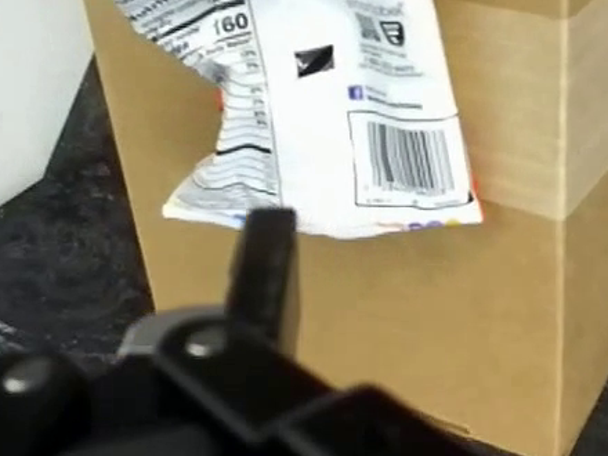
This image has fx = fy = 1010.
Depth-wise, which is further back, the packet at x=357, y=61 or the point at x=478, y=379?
It would be the point at x=478, y=379.
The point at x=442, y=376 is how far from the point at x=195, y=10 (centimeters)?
I get 18.4 centimeters.
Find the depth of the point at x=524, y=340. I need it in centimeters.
The camera is 38.7 centimeters from the point at x=524, y=340.
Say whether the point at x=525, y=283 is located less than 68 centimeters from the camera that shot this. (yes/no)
Yes.
